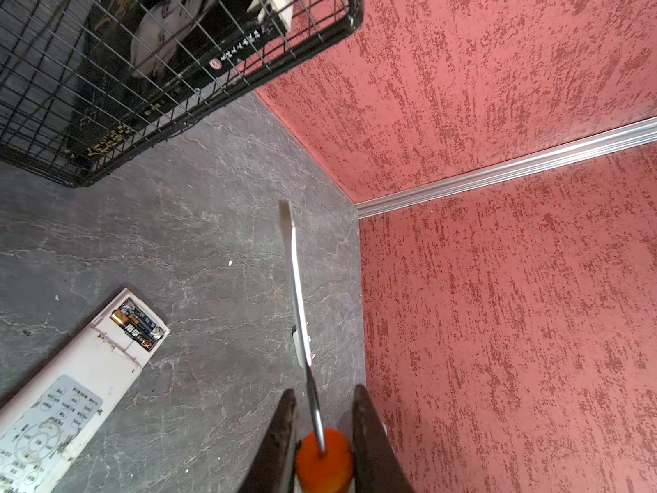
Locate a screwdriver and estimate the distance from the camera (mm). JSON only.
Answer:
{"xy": [322, 461], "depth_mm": 77}

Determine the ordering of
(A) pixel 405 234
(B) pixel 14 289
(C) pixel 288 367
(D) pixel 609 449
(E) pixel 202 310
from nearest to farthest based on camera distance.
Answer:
(B) pixel 14 289 → (E) pixel 202 310 → (C) pixel 288 367 → (D) pixel 609 449 → (A) pixel 405 234

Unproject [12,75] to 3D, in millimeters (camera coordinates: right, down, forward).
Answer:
(-231, -117, 198)

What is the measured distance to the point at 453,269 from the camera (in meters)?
0.708

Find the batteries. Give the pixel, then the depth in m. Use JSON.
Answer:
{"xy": [139, 326], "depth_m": 0.238}

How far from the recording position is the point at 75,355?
0.193 meters

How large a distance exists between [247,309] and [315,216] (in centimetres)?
26.3

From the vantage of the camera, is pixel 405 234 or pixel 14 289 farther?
pixel 405 234

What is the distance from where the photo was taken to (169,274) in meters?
0.281

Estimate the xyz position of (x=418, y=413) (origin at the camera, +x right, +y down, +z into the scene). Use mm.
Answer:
(209, 364, 652)

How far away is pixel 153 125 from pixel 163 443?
252mm

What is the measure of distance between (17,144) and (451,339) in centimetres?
74.9

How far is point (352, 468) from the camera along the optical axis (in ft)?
0.254

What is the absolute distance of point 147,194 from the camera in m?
0.274

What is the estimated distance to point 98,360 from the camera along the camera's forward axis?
0.203 m

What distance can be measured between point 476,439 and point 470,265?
1.157 ft

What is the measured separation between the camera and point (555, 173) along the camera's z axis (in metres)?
0.661

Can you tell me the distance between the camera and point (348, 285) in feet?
2.185

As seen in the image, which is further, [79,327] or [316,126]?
[316,126]

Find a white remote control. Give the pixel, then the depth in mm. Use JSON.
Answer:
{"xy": [61, 383], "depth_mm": 183}
